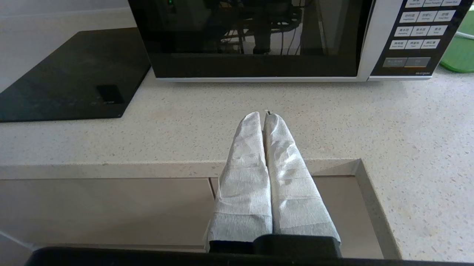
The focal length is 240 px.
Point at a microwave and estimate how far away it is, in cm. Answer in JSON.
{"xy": [226, 41], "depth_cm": 41.5}
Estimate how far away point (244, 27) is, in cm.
39.4
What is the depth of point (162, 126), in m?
0.420
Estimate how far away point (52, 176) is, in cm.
39.5
